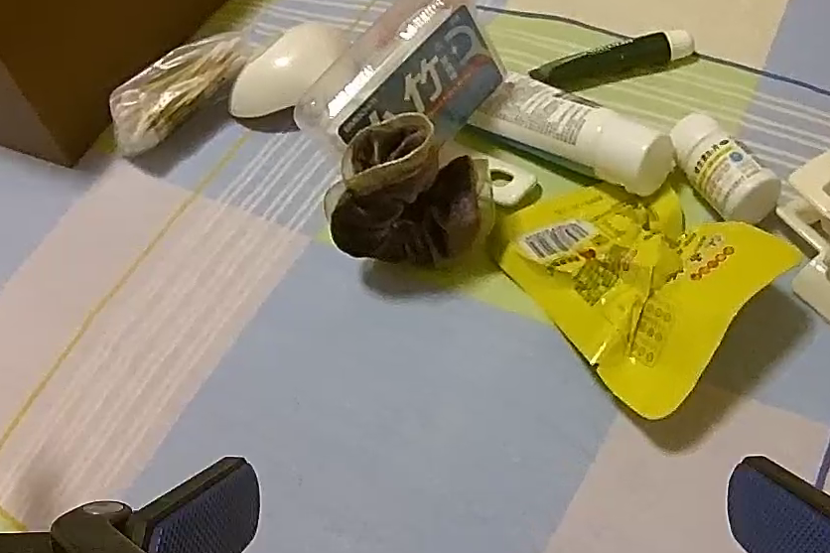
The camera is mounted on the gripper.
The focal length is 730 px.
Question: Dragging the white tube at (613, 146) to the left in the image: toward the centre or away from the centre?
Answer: Toward the centre.

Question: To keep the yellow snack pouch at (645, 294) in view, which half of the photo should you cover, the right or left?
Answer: Left.

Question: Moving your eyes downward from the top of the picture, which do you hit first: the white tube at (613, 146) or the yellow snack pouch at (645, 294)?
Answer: The white tube.

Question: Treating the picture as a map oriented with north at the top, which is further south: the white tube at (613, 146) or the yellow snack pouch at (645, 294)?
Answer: The yellow snack pouch.

